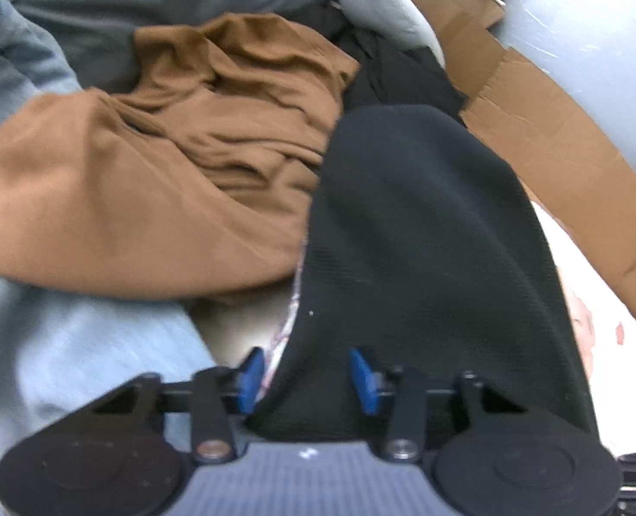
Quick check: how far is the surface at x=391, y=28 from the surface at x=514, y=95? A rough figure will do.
12in
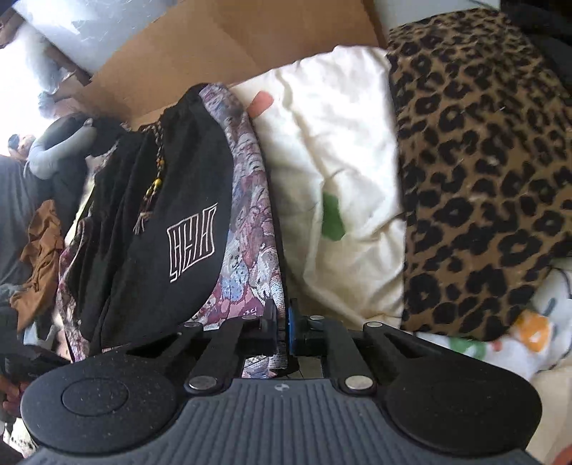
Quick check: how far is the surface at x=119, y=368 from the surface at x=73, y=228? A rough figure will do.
28in
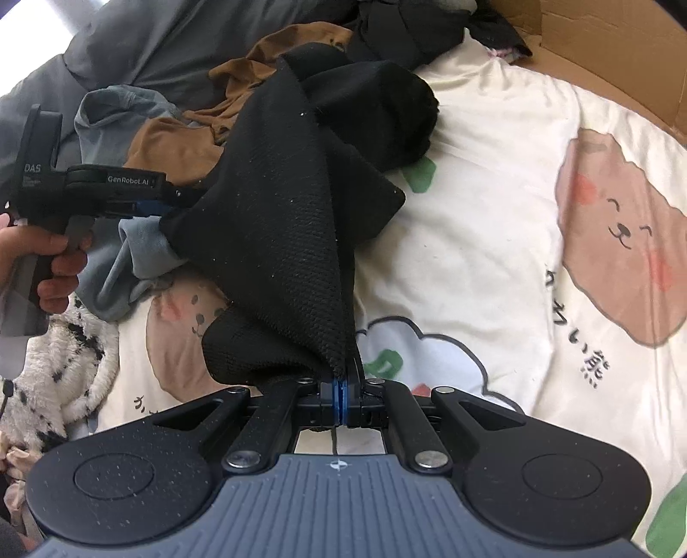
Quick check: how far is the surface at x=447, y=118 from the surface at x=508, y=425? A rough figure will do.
14in
